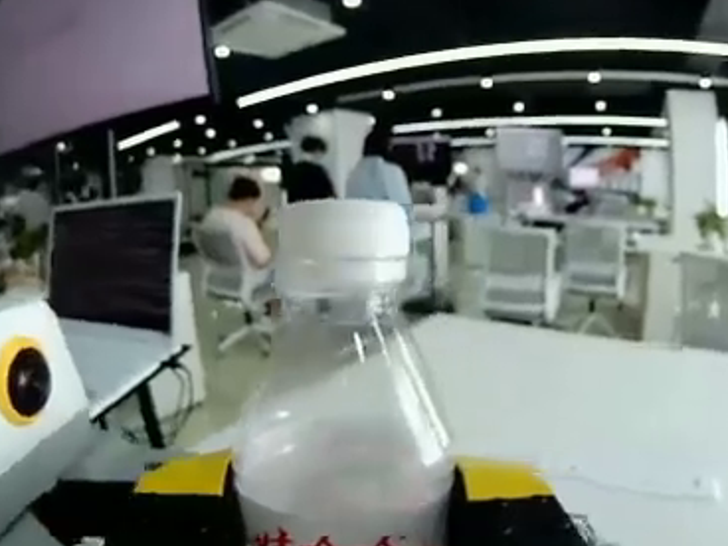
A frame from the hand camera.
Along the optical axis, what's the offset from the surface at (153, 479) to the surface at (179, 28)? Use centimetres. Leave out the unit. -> 36.6
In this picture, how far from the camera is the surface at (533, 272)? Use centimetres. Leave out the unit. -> 235.6
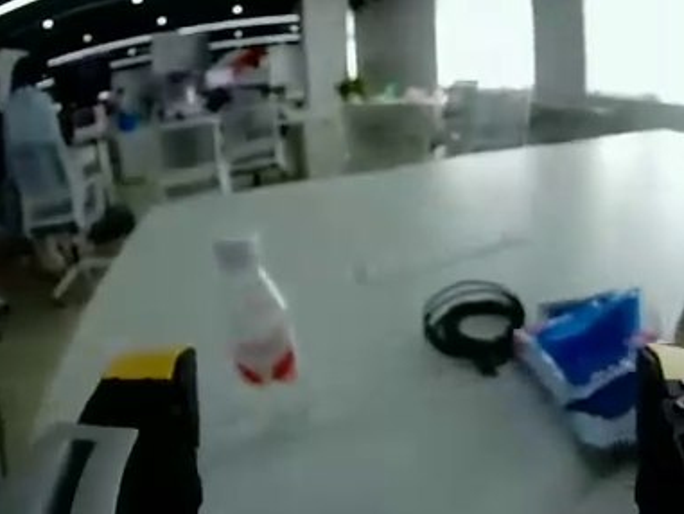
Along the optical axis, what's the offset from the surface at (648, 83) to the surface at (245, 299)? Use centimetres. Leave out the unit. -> -140.8
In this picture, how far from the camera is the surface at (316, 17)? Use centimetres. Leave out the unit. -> 473.3
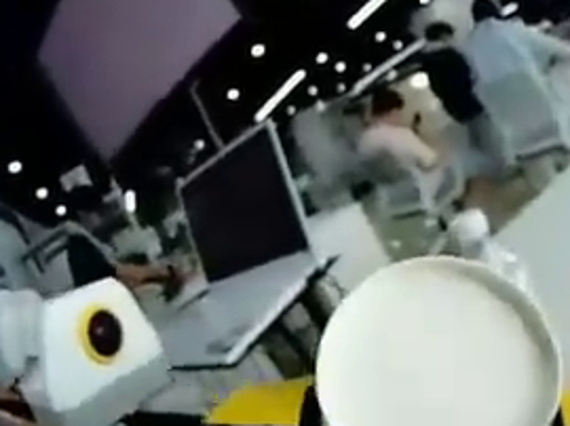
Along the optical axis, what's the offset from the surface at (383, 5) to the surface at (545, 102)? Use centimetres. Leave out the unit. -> -276.3
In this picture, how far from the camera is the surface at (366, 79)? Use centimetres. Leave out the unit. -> 503.0
